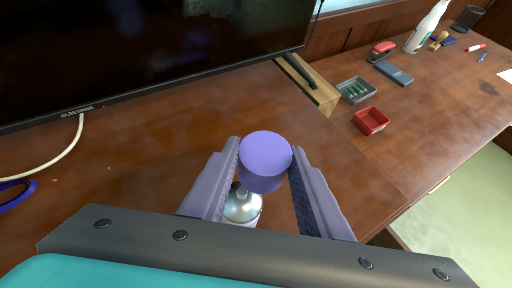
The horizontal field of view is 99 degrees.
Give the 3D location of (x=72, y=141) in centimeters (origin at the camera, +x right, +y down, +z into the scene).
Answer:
(-32.3, -0.4, 38.9)

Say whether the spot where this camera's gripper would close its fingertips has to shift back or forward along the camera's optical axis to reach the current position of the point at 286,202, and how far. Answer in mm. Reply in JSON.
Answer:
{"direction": "forward", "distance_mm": 158}

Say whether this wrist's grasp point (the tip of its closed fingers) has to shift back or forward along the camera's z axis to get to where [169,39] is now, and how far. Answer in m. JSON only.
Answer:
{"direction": "forward", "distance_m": 0.130}

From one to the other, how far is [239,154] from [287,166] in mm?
40

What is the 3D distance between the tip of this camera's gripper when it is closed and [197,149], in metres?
0.229

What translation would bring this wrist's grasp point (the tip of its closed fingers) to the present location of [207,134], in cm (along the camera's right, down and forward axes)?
(-10.2, -2.7, 22.0)

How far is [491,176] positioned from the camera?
1.485 metres

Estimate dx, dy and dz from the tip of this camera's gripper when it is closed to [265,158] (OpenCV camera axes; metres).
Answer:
(0.000, 0.004, -0.027)

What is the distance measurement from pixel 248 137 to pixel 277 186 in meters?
0.051

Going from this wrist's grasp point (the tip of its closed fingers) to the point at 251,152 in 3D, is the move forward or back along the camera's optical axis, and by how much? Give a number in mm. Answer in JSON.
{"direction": "back", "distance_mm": 25}

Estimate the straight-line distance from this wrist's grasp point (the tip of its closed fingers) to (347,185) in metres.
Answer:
0.253

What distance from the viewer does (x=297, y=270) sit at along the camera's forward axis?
0.206 ft

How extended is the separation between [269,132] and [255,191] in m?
0.054

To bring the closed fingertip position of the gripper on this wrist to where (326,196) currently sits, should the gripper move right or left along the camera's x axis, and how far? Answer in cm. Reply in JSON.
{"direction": "right", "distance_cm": 3.2}

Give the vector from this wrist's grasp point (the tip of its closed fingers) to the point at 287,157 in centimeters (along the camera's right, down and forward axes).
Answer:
(1.9, 0.3, -2.5)

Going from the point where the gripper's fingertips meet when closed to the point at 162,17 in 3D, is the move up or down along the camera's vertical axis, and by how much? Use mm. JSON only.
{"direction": "up", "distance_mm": 186}

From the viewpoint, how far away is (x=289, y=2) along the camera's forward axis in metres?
0.403

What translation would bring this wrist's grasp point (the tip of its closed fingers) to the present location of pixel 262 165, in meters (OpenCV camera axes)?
(-0.002, 0.009, -0.031)

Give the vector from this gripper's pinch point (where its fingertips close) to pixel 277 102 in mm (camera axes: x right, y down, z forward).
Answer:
(41, -102, 292)

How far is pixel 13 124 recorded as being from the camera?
1.012 feet
